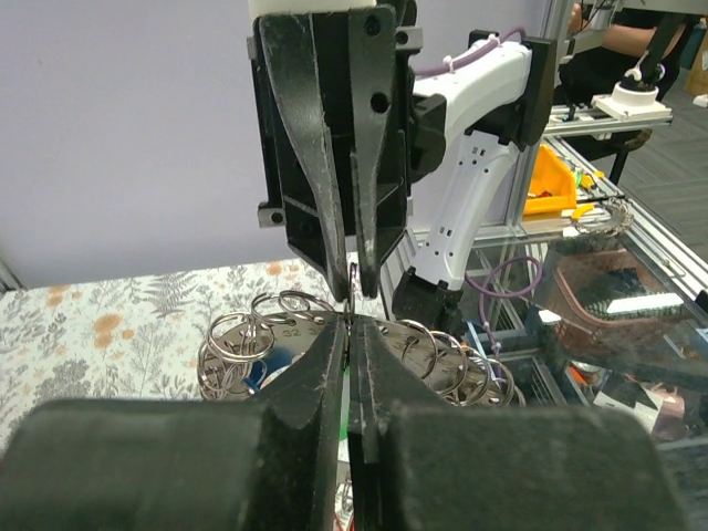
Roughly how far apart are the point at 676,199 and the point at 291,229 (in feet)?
9.519

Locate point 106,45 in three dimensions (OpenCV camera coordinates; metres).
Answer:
(-0.369, -0.333, 0.627)

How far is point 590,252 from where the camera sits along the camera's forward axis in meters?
0.821

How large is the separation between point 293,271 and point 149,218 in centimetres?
29.1

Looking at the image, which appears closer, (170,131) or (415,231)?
(170,131)

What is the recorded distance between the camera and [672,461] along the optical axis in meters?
0.510

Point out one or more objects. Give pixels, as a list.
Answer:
- keyring (352, 285)

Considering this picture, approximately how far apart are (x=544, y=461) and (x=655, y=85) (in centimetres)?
157.4

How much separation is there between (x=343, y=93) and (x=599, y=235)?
33.27 inches

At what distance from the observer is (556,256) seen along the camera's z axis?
81.7cm

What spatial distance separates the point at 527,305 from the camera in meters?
0.723

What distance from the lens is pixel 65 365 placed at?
67.2 centimetres

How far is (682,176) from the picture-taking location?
2.600 metres

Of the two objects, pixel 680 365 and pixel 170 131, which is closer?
pixel 680 365

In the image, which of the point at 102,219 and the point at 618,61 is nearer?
the point at 102,219

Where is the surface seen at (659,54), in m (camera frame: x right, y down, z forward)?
(0.825, -0.589, 1.155)

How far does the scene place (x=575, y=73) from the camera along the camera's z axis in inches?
58.78

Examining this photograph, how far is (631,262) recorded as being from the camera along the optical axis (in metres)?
0.793
